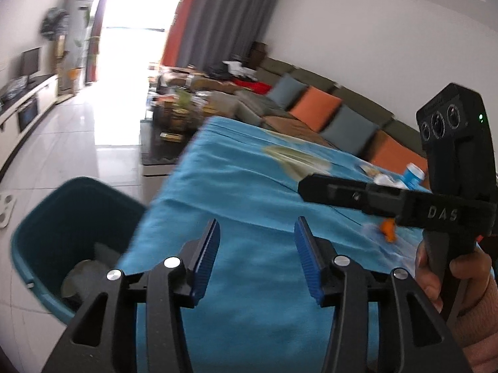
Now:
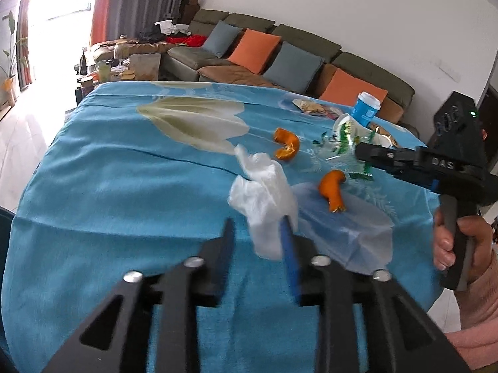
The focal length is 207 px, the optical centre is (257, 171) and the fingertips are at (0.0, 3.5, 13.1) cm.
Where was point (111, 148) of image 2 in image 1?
[253, 173]
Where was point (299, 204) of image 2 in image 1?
[370, 235]
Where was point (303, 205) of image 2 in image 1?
[372, 236]
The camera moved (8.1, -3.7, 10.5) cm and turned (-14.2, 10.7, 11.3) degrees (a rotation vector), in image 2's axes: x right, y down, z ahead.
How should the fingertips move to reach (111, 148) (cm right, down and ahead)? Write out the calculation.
Match in image 1: (253, 173)
Lens distortion: too large to triangulate
Depth by eye: about 16.6 cm
Right of the camera: about -14.5 cm
Down from the camera: about -2.3 cm
Offset = (right, down, depth) - fingertips = (-14.5, -2.3, 16.6) - (0.0, 3.5, 13.1) = (-14.5, -5.8, 3.5) cm
Between the fingers? no
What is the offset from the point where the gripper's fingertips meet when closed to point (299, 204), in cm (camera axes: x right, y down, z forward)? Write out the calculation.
Match in image 1: (370, 235)
Lens distortion: too large to triangulate
Depth by eye: about 18.7 cm
Right of the camera: about 3.9 cm
Down from the camera: about 3.1 cm
Offset = (right, down, depth) - fingertips = (3.9, 3.1, 18.7) - (0.0, 3.5, 13.1) = (3.9, -0.4, 5.6) cm
Between the fingers? no
